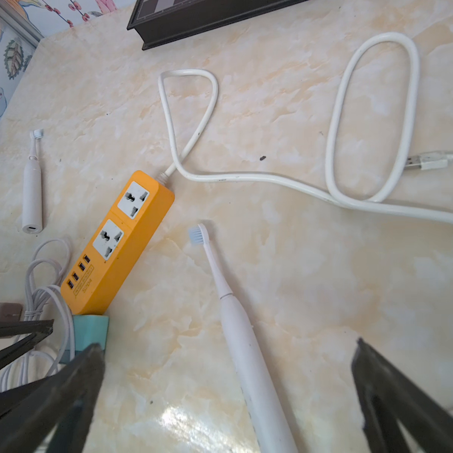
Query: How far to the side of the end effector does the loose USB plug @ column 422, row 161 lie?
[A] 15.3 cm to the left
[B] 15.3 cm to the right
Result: B
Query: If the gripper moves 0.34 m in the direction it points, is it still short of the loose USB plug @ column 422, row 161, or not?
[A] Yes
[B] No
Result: B
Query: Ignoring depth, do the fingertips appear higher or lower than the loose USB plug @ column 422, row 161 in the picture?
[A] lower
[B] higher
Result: A
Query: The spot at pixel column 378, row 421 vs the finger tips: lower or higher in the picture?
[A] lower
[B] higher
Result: A
